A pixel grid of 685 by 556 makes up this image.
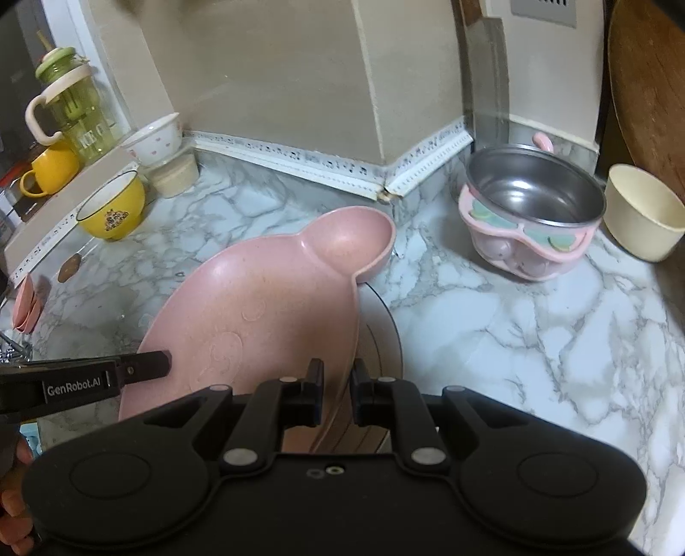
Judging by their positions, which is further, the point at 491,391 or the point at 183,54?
the point at 183,54

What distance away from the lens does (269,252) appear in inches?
8.55

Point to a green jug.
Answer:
[72, 103]

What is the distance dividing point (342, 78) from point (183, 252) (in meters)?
0.275

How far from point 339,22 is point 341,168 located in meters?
0.139

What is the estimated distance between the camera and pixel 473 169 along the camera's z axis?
235mm

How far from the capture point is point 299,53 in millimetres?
208

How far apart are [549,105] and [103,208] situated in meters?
0.618

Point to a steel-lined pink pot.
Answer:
(531, 214)

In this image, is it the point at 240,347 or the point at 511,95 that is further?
the point at 511,95

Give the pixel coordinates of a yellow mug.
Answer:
(52, 171)

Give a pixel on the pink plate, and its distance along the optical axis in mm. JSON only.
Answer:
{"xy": [265, 307], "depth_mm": 207}

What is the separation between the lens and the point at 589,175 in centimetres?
20.0

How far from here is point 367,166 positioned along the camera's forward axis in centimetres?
25.8

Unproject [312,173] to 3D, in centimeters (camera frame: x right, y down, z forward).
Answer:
(-2.3, -11.5, 30.0)

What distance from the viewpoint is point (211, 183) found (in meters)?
0.471

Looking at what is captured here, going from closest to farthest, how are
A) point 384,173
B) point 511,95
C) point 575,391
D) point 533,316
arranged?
point 575,391 < point 533,316 < point 384,173 < point 511,95

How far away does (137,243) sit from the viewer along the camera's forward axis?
1.348 feet

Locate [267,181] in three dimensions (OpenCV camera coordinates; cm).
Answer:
(-8.5, -13.5, 37.4)

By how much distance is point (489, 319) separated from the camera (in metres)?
0.222

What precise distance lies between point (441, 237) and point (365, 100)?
0.144 metres
